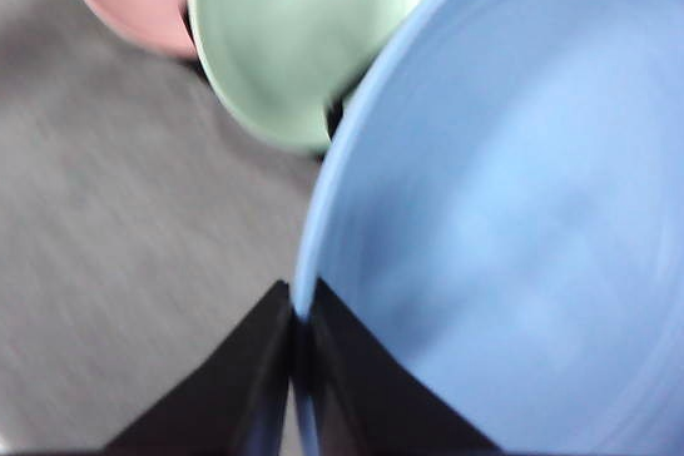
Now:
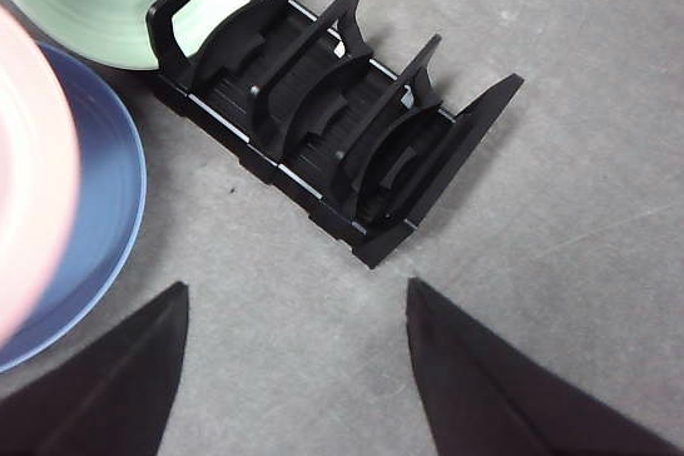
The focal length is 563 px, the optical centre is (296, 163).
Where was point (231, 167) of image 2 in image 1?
hidden
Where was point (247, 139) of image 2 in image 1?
hidden
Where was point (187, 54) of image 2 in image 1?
hidden
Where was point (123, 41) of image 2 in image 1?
[301, 124]
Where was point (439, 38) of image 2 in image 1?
hidden
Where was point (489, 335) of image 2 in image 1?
on the gripper
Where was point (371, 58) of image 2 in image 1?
hidden
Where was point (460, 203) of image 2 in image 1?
hidden
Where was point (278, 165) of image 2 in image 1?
hidden
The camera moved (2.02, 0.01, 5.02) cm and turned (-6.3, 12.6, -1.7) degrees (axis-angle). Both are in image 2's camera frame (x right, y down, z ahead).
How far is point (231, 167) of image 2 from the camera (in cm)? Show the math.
Match in image 1: hidden, so can't triangulate
Depth by eye: about 35.5 cm
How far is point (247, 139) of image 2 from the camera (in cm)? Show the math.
Match in image 1: hidden, so can't triangulate
Depth by eye: about 33.4 cm
